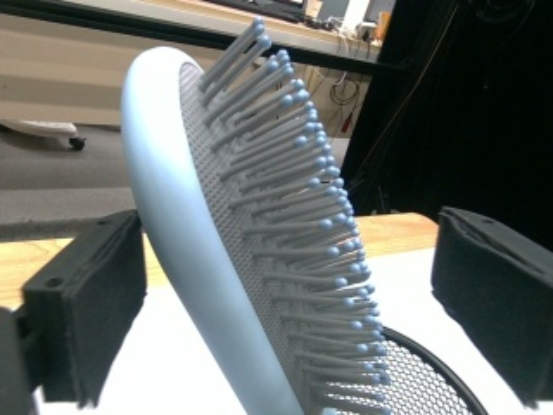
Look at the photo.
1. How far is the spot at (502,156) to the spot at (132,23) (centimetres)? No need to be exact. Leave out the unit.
117
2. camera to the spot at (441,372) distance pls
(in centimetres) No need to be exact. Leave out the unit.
17
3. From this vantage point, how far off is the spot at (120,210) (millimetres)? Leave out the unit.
1365
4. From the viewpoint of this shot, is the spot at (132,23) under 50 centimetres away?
No.
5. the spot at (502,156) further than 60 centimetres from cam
Yes.
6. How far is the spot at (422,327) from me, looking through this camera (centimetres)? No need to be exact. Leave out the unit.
34
